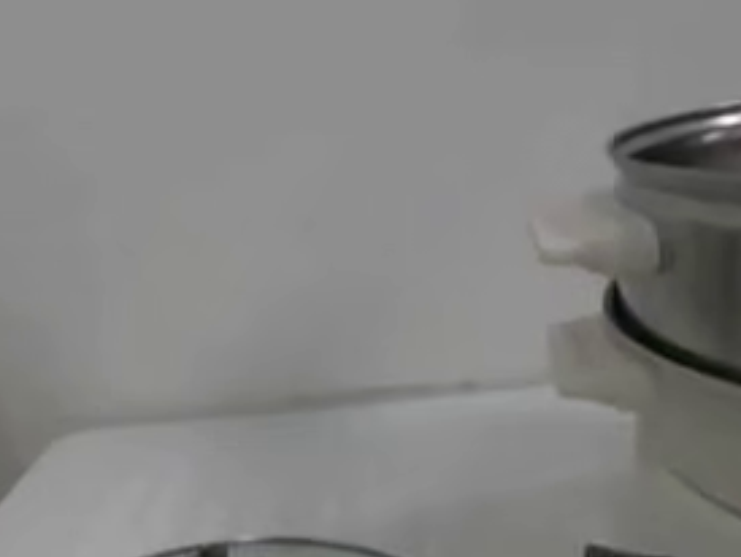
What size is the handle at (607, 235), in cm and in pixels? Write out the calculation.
Actual size ≈ 4.7 cm
Endpoints: (531, 235), (655, 235)
Apparent size = 655 - 531 = 124 px
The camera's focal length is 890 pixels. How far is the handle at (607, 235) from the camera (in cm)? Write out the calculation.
Depth = focal length · actual size / apparent size = 890 · 4.7 / 124 = 33.7 cm
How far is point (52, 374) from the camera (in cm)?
73.5
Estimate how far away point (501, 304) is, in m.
0.696
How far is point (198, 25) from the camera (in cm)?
64.2
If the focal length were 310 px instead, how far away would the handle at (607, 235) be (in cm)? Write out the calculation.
Depth = focal length · actual size / apparent size = 310 · 4.7 / 124 = 11.8 cm
